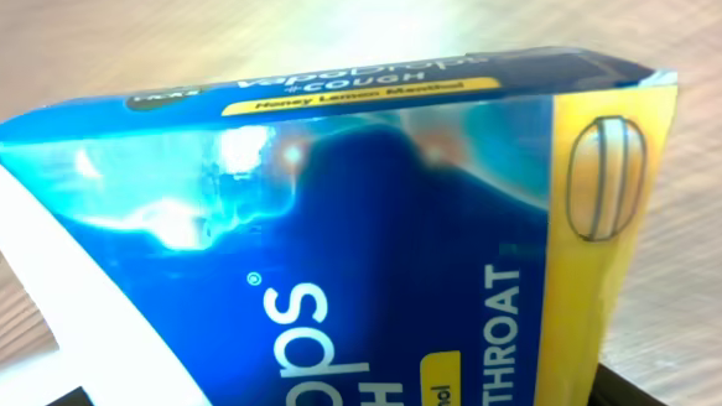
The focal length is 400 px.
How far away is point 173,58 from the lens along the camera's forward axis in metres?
0.248

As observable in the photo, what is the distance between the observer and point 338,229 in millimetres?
52

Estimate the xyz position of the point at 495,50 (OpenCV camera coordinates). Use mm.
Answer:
(74, -84, 219)

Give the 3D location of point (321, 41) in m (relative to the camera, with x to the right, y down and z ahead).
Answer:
(-0.023, -0.094, 0.232)

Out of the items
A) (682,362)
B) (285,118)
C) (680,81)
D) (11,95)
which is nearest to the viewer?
(285,118)

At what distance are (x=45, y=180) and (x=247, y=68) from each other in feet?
0.685

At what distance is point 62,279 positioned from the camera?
56mm

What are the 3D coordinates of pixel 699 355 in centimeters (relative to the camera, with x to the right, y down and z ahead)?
(19.4, 8.8, 23.2)

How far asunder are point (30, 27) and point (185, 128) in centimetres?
30.7

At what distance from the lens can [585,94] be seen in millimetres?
48

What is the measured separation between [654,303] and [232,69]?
0.932 ft

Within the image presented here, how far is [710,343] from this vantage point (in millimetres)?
230

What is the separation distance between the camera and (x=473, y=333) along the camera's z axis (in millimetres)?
57

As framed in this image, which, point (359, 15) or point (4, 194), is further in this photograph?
point (359, 15)

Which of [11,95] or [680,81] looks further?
[11,95]

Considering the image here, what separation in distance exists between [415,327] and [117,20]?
0.936 ft

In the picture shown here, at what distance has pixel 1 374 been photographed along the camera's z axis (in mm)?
315

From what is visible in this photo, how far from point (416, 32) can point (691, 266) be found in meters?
0.201

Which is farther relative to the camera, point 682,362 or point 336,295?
point 682,362

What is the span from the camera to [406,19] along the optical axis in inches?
8.78

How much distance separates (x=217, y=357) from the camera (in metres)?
0.057

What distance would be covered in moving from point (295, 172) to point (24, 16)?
322 millimetres

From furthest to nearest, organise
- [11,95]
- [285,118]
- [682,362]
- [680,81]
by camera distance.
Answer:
[11,95]
[682,362]
[680,81]
[285,118]
